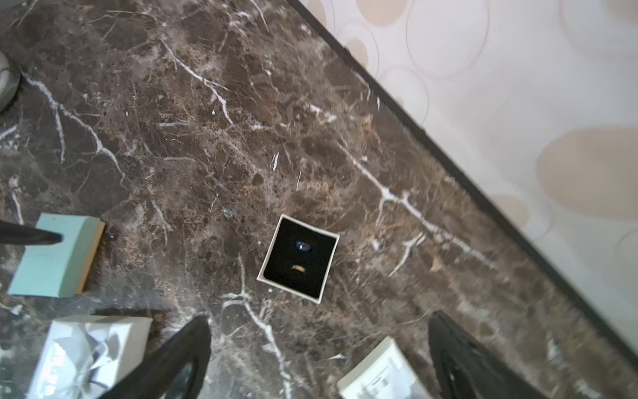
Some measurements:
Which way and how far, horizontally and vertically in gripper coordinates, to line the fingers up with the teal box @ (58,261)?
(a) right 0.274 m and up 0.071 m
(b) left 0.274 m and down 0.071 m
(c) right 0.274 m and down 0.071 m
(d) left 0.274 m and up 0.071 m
b
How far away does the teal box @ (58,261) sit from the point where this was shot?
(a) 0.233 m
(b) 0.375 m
a
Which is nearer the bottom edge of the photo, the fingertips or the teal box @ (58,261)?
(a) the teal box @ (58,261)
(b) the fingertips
b
